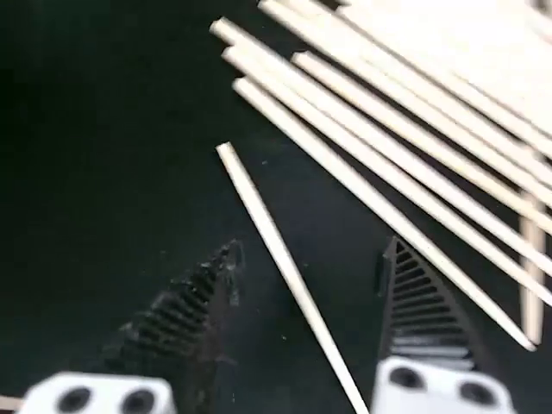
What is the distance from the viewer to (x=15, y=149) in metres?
0.15

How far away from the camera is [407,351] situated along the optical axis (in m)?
0.08

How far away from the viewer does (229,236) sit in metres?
0.17

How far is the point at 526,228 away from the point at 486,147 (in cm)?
4.9

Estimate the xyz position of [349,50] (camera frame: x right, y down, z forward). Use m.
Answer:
(0.031, -0.060, 0.157)

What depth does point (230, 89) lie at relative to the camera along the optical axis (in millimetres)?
156

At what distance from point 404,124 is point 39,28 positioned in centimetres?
14.8

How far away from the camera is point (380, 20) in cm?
15.5

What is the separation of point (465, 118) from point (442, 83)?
0.02 m

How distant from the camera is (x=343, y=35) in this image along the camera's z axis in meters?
0.15

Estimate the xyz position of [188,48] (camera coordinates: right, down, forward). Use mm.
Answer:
(-32, -59, 151)

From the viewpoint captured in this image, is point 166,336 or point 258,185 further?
point 258,185

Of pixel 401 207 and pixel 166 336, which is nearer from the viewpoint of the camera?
pixel 166 336

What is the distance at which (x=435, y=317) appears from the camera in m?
0.09

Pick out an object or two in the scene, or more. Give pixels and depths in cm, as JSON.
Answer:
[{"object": "black table cloth", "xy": [104, 130], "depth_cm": 15.7}, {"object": "single wooden chopstick", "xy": [268, 228], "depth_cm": 17.4}]

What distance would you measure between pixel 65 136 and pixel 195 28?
6.6 centimetres

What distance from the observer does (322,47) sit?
15.5 centimetres
